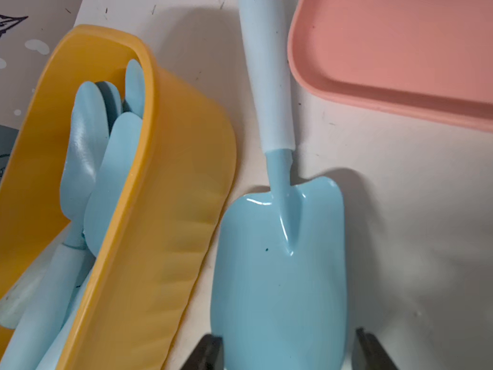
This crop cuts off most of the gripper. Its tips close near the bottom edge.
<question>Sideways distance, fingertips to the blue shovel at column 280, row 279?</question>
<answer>0.003 meters left</answer>
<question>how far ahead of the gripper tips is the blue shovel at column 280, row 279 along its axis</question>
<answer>about 0.046 meters</answer>
